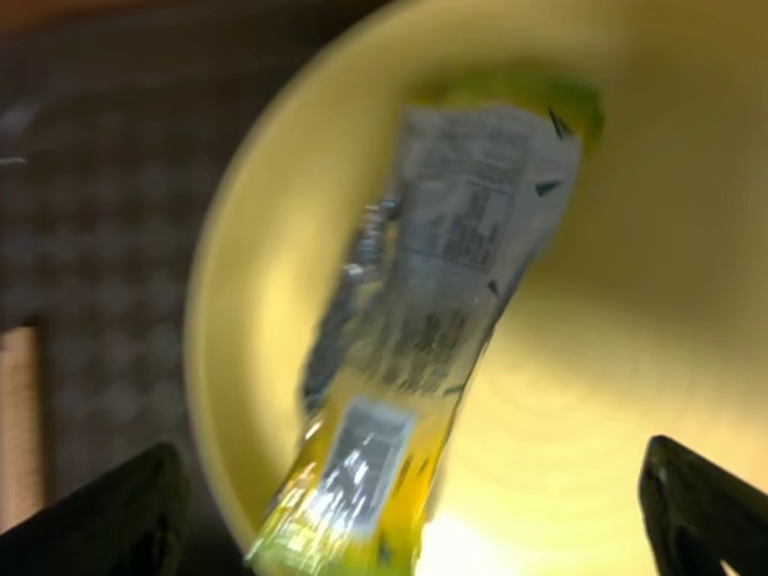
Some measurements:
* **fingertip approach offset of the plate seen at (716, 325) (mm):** 50
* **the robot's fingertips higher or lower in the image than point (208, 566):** higher
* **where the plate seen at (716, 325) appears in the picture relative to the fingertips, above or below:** above
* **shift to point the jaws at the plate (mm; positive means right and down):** 81, -6
